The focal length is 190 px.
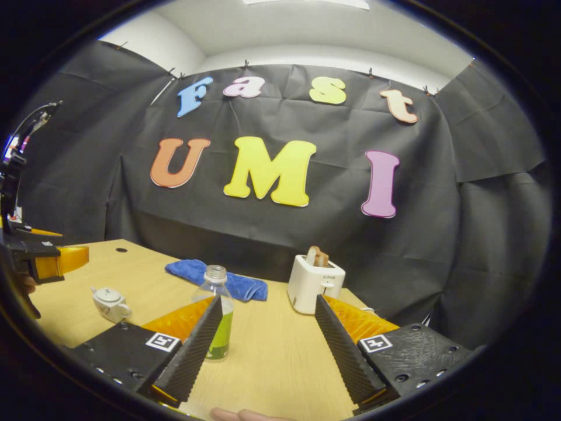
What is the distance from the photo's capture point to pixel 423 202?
0.533 m

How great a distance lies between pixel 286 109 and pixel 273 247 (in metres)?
0.671

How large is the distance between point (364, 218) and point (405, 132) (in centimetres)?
46.9

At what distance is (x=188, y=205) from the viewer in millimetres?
736

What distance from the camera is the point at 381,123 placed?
63.0 cm

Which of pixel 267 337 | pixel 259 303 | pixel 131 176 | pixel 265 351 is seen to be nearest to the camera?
pixel 265 351

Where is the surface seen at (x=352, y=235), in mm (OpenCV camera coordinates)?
(240, 92, 590)

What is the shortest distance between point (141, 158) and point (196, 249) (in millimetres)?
756

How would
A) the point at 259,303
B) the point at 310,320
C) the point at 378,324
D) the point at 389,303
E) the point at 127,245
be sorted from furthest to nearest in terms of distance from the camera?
the point at 127,245 > the point at 389,303 > the point at 259,303 > the point at 310,320 > the point at 378,324

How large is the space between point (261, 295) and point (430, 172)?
772 millimetres

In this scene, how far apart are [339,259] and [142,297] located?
0.603 metres

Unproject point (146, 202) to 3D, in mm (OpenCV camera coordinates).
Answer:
(-680, -51, 788)

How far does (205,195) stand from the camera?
28.74 inches

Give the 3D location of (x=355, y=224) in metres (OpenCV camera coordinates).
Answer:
(0.249, 0.050, 0.588)

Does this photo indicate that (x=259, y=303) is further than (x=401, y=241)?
No

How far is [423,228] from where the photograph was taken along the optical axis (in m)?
0.523

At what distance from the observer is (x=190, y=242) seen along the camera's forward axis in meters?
0.712

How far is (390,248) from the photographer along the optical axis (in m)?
0.553

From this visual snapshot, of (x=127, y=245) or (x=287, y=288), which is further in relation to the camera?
(x=127, y=245)

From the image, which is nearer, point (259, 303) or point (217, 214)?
point (259, 303)

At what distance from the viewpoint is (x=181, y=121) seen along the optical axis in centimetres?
86.9

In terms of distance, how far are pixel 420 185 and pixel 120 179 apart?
1.587m

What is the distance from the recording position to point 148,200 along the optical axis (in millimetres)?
788
